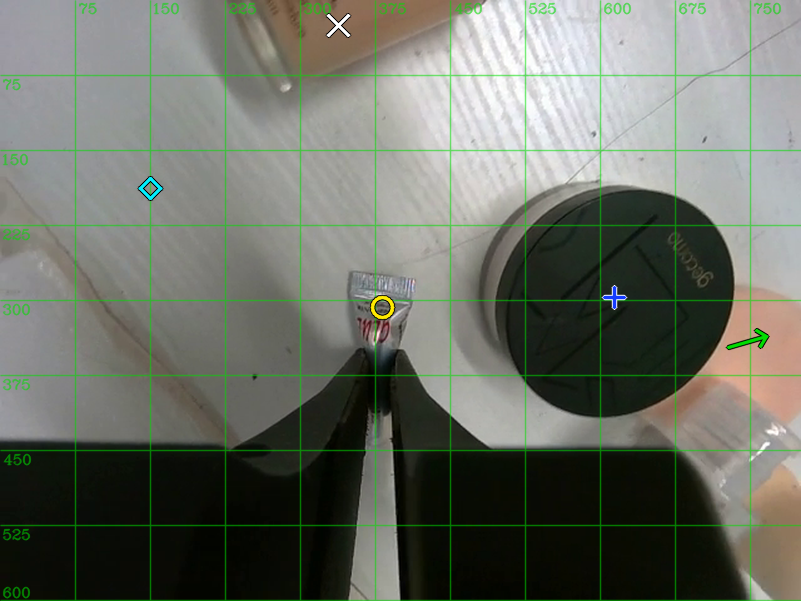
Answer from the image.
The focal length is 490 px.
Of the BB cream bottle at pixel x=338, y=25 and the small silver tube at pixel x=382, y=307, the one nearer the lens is the BB cream bottle.
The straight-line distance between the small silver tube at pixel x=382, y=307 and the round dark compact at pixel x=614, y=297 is 6.2 cm.
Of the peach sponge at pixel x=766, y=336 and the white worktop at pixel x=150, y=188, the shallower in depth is the white worktop.
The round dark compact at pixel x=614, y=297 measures 6.1 cm across.
